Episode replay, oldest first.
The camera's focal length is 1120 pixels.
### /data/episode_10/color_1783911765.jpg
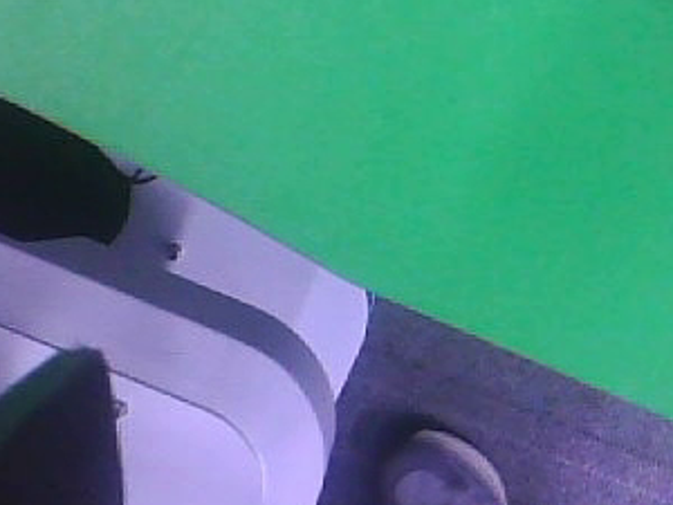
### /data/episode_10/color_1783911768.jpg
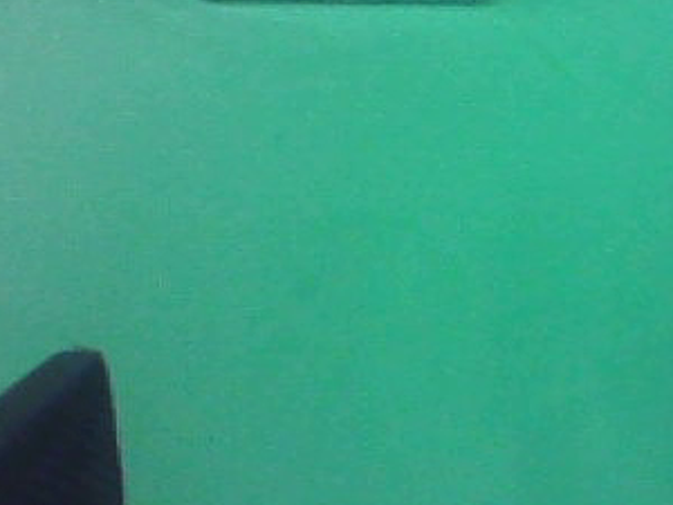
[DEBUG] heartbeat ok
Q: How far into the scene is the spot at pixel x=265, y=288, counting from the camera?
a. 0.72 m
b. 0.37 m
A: b. 0.37 m
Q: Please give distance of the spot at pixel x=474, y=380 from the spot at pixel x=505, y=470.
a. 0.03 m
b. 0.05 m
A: a. 0.03 m
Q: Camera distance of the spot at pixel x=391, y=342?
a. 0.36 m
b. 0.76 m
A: a. 0.36 m
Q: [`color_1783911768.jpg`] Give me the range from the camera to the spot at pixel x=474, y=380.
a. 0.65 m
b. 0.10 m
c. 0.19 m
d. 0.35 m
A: d. 0.35 m
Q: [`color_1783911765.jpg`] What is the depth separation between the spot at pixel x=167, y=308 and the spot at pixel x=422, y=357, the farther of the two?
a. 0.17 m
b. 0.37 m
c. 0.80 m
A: c. 0.80 m
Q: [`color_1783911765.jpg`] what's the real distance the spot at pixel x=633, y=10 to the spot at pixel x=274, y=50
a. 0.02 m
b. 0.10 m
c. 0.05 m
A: b. 0.10 m
